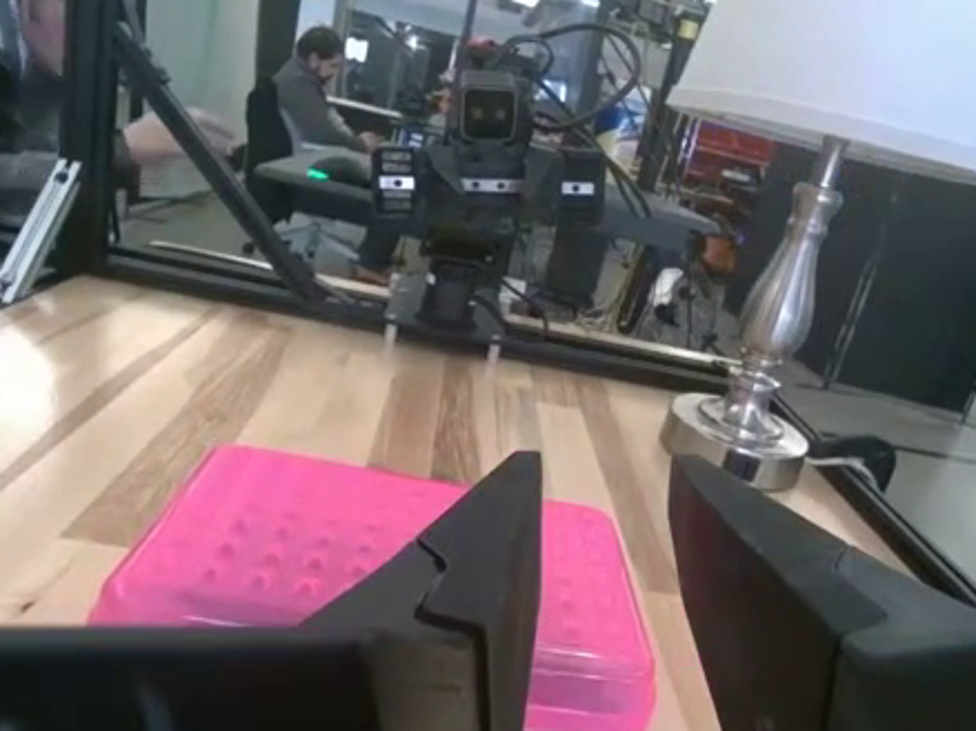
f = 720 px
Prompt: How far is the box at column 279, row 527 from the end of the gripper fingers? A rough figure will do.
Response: My estimate: 0.24 m.

